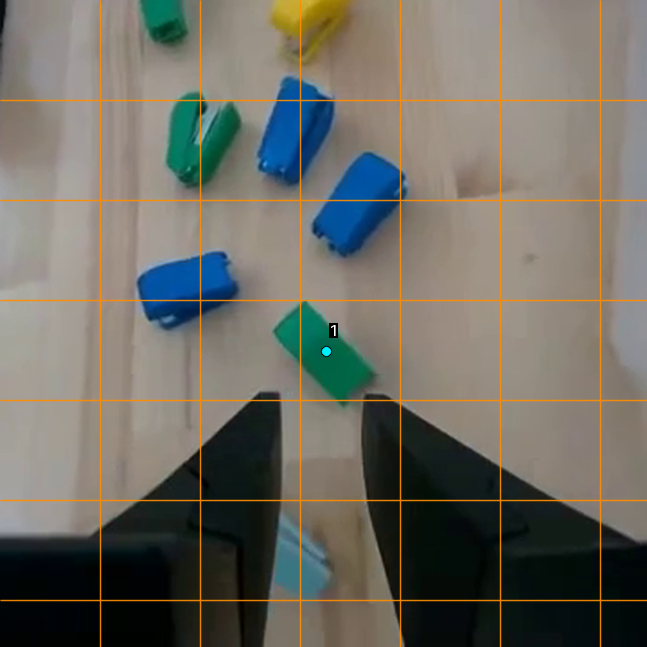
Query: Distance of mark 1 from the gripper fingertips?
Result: 102 millimeters from the fingertips.
